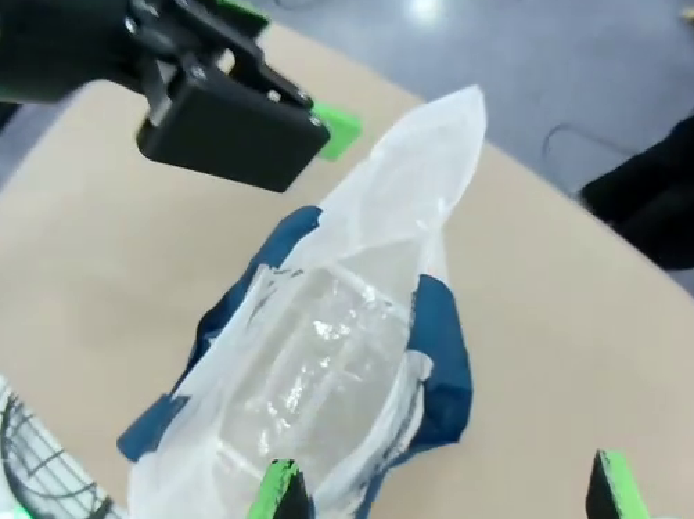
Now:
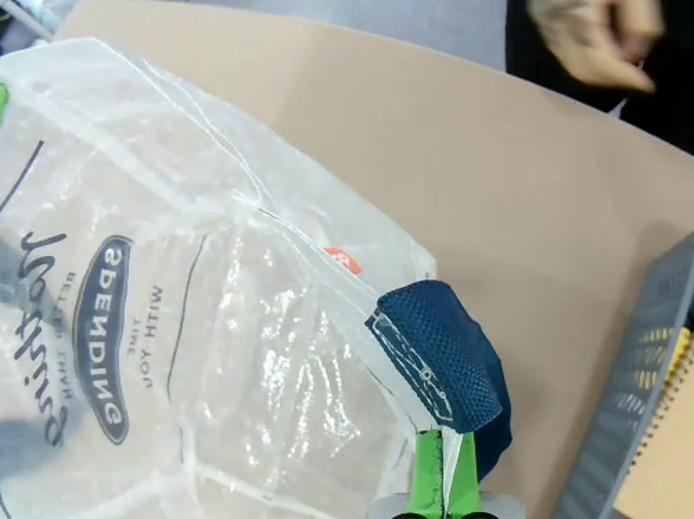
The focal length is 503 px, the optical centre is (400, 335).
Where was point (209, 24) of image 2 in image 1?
[318, 69]
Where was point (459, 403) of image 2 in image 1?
moved
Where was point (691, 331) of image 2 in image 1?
hidden
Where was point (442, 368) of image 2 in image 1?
moved
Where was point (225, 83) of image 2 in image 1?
hidden
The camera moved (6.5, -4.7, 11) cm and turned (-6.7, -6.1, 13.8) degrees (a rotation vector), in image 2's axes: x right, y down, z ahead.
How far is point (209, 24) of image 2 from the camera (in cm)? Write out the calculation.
Match in image 1: (318, 69)
Lens distortion: too large to triangulate
Depth by eye ≈ 41.0 cm
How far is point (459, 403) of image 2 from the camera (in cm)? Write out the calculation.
Match in image 1: it moved, so can't triangulate
Depth by eye ≈ 12.9 cm
